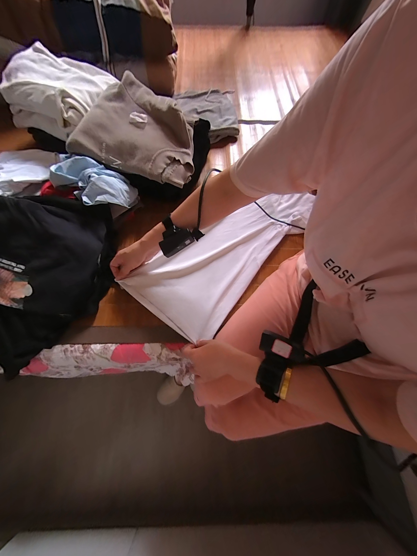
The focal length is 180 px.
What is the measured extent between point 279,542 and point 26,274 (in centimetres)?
108.6

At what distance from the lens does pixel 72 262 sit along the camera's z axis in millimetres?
420

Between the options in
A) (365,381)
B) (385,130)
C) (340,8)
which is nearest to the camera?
(385,130)

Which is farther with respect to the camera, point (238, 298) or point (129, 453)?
point (129, 453)

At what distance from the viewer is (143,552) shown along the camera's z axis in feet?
1.74

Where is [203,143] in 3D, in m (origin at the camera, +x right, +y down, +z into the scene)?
(-0.017, -0.433, 0.579)

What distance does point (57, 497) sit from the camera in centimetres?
61.9

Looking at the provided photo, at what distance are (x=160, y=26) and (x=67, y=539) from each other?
1.72 metres

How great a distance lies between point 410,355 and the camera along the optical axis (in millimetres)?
192

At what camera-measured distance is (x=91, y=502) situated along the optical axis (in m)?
0.63

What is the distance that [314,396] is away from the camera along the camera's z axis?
0.914ft

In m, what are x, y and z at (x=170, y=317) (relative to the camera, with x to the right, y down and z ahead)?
(-0.092, 0.096, 0.434)

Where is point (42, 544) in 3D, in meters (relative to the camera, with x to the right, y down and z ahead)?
(-0.495, 0.797, 0.536)

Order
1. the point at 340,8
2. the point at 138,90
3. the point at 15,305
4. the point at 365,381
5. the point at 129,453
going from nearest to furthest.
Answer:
the point at 365,381
the point at 15,305
the point at 138,90
the point at 129,453
the point at 340,8

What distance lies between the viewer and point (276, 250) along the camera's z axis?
56.0 centimetres

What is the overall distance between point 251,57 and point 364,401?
1.47 meters

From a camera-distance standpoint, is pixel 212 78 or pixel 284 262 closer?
pixel 284 262

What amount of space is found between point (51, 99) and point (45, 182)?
0.713 feet

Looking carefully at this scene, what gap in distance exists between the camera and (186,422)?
2.597 feet

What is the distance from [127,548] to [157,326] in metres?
0.66

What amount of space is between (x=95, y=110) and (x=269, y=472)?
4.832 ft

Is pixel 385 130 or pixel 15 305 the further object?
pixel 15 305

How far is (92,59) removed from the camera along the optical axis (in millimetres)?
675
